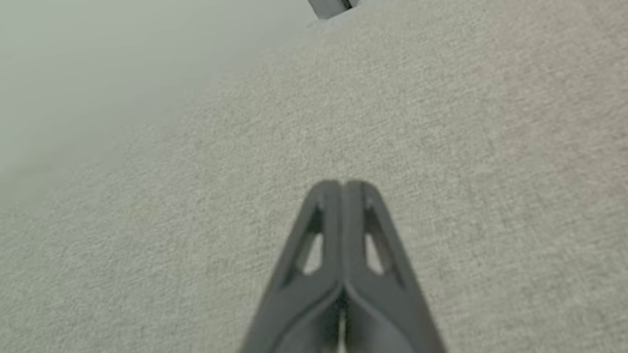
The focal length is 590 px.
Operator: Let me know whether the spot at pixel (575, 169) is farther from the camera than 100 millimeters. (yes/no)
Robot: yes
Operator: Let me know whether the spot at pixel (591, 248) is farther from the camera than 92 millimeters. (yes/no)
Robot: yes
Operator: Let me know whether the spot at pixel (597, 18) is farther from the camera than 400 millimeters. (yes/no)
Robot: no
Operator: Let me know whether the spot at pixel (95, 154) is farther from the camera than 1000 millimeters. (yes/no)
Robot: no
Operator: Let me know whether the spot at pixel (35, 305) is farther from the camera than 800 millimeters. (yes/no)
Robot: no
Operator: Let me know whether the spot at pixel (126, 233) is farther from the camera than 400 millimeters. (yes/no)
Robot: no
